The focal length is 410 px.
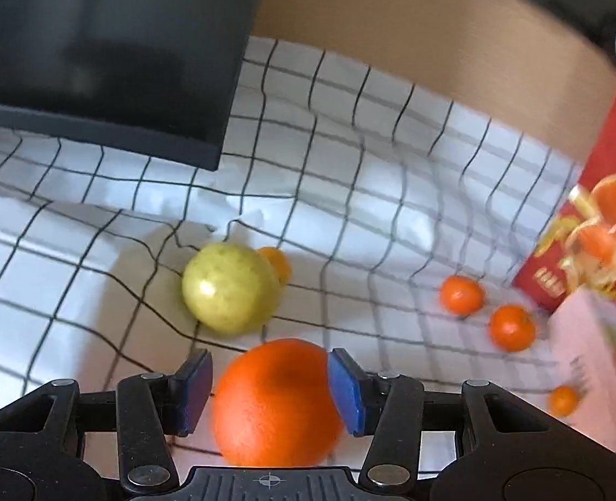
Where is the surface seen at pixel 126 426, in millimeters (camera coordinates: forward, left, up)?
(71, 36, -35)

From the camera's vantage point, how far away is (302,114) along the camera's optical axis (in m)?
0.347

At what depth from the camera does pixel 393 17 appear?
33.6cm

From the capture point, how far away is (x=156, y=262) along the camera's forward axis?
0.264 meters

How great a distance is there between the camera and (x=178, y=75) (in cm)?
23.2

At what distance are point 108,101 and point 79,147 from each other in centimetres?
12.7

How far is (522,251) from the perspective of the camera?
1.509 ft

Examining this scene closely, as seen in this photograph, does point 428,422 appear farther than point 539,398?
No

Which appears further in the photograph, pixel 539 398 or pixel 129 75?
pixel 539 398

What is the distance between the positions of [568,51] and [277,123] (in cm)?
33.6

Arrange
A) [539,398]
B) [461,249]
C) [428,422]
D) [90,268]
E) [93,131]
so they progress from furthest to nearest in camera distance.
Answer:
[461,249]
[539,398]
[93,131]
[90,268]
[428,422]

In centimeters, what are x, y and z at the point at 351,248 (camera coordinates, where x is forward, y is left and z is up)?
(35.9, -3.9, 0.2)

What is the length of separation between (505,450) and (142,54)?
0.268m

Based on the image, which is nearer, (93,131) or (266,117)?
(93,131)

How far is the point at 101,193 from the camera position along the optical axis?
0.326 m

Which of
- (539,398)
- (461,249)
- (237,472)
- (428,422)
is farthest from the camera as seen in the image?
(461,249)

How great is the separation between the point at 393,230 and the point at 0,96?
355mm

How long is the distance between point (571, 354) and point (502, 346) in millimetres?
92

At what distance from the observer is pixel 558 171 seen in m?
0.422

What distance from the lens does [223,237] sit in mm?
323

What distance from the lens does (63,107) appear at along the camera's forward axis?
0.235 meters

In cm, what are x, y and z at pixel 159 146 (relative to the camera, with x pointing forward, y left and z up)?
(25.3, 9.8, 7.1)
